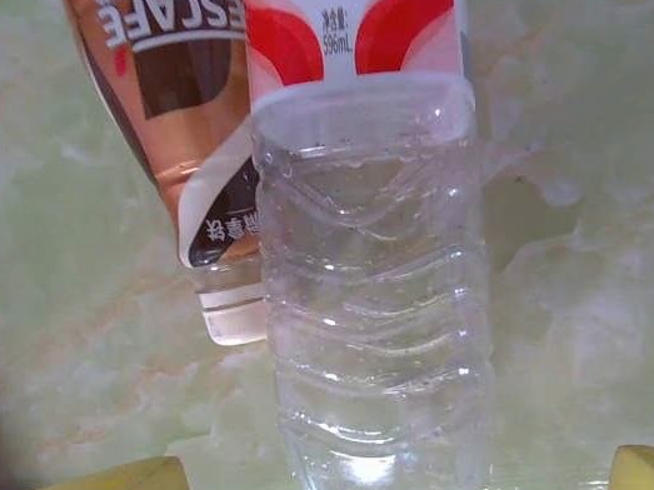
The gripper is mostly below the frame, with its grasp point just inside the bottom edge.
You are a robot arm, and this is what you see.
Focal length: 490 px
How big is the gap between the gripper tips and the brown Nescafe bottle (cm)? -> I'd put it at 12.5 centimetres.
